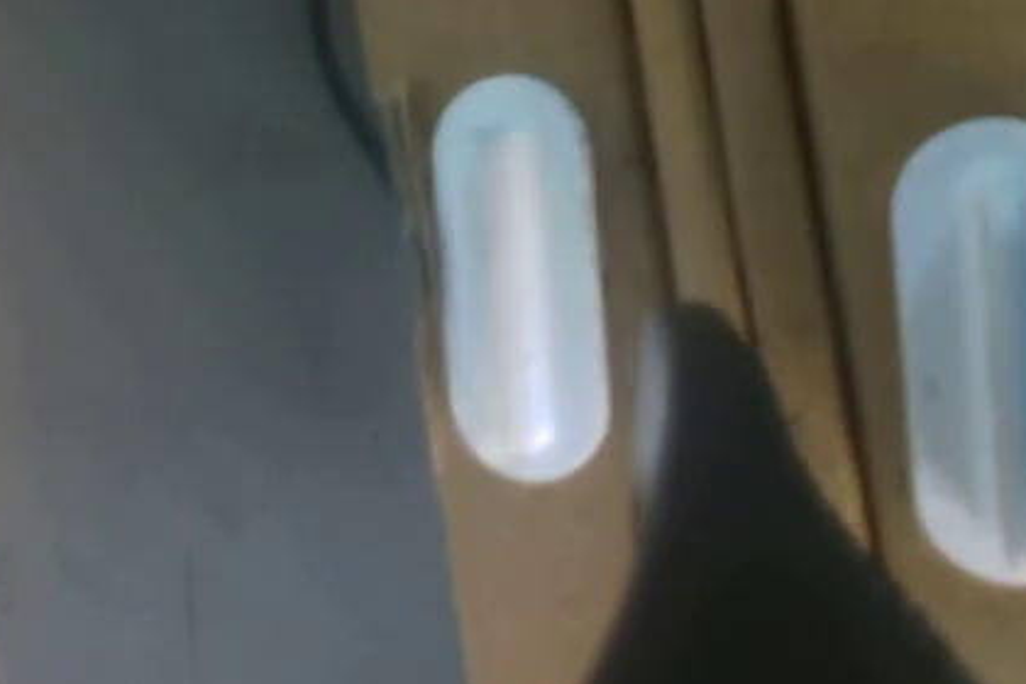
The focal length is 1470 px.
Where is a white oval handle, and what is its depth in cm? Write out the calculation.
Pixel: (997, 345)
Edges: (990, 117), (1023, 585)
Apparent size = √((1023 − 990)² + (585 − 117)²) = 469 px
Physical size ≈ 3.5 cm
Depth = focal length × physical size ÷ apparent size = 1470 × 3.5 ÷ 469 = 11.0 cm
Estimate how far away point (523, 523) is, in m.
0.130
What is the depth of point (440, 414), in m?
0.131
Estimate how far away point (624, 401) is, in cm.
12.7
